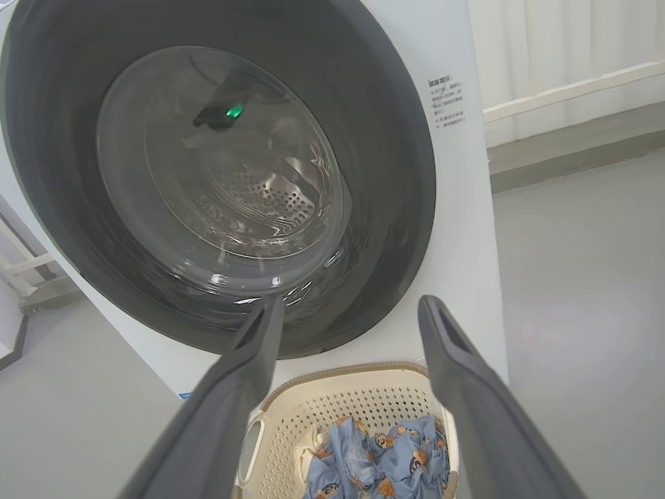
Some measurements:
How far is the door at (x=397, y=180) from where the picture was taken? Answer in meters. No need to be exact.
roughly 0.34 meters
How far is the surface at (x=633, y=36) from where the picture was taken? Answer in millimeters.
roughly 1054 millimeters
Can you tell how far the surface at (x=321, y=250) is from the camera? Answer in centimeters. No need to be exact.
roughly 46 centimeters
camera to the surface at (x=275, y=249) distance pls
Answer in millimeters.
roughly 498 millimeters
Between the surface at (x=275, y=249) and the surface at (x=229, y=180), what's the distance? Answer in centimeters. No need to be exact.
roughly 11 centimeters
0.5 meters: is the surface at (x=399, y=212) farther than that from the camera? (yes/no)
no
